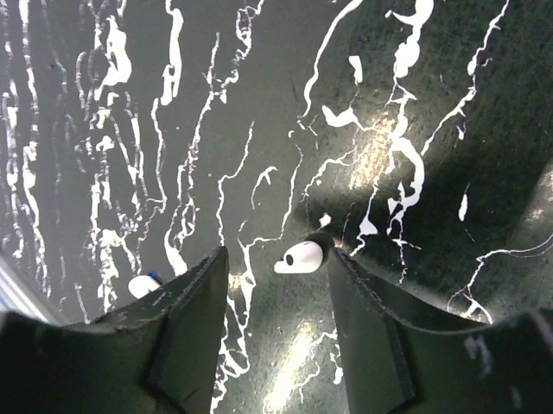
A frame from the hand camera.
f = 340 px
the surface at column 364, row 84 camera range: 13.7 centimetres
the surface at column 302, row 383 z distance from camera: 19.6 centimetres
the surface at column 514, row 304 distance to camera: 12.6 centimetres
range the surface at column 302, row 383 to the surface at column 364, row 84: 16.5 centimetres
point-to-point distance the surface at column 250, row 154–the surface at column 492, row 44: 11.2 centimetres
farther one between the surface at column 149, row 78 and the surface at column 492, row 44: The surface at column 149, row 78
